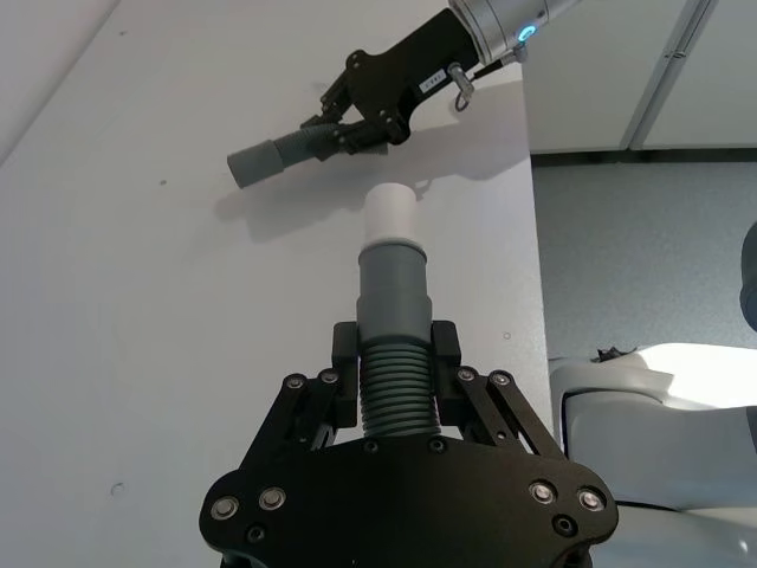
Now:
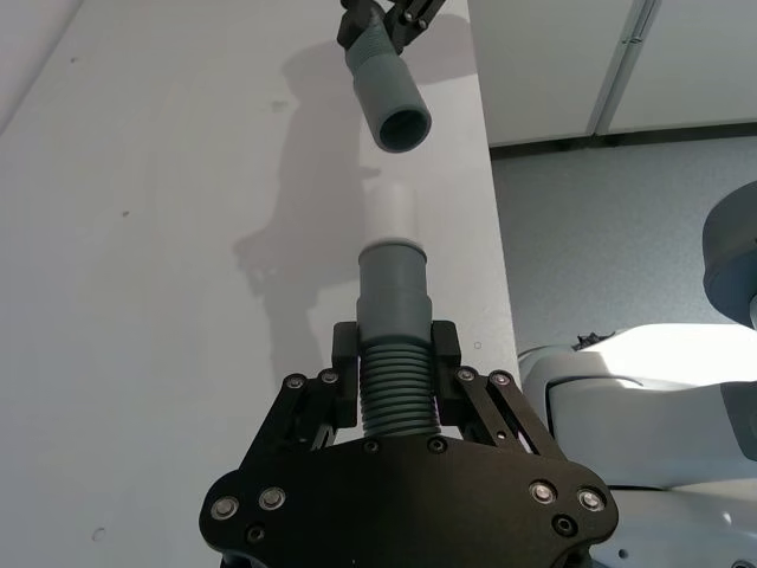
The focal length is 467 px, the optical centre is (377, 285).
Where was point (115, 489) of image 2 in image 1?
[138, 445]
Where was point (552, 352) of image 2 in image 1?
[571, 362]
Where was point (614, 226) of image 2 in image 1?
[642, 243]
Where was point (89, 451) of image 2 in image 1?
[115, 407]
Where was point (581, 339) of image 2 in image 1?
[601, 352]
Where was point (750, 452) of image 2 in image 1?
out of view
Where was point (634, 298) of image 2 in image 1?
[657, 317]
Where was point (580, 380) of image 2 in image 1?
[597, 392]
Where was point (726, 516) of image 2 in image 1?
[742, 544]
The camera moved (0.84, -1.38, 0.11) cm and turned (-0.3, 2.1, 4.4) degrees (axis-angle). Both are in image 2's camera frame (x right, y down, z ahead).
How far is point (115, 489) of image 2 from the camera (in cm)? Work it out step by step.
In image 1: (138, 445)
Lens distortion: small
Without the rotation = (138, 445) rotated by (0.3, -2.1, -4.4) degrees = (130, 464)
Parallax in y = 464 - 489 = -25 px
Pixels from centre = 464 - 285 = 179 px
Depth = (focal length * move down - pixels from centre * move ahead) / parallax = (467 * (-1.38) - 179 * 0.11) / (-25) = (-644.46 - 19.69) / (-25) = -664.15 / (-25) = 26.6 cm
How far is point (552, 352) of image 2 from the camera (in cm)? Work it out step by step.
In image 1: (571, 362)
Lens distortion: small
Without the rotation = (571, 362) rotated by (0.3, -2.1, -4.4) degrees = (556, 344)
Parallax in y = 344 - 352 = -8 px, too small to triangulate
Depth ≈ 81.3 cm
